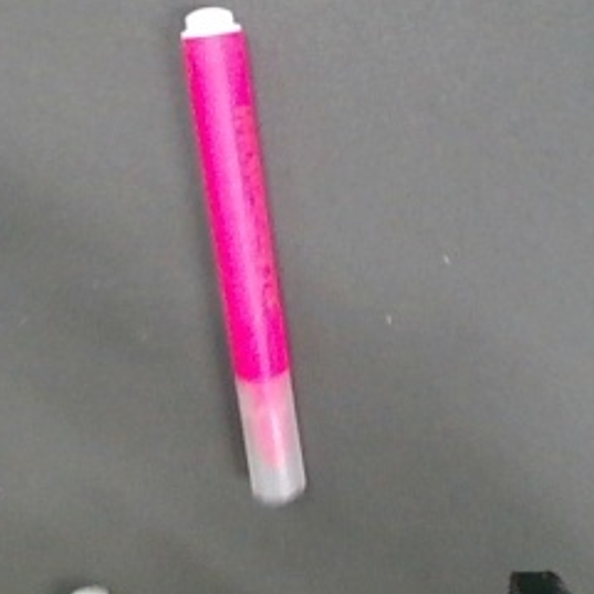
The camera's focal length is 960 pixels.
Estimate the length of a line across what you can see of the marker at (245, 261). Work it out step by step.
Physical size ≈ 13.9 cm
Endpoints: (209, 7), (280, 502)
Size in pixels = √((280 − 209)² + (502 − 7)²) = 500 px
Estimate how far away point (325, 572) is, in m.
0.29
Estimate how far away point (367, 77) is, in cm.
25.4
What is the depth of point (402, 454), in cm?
27.7
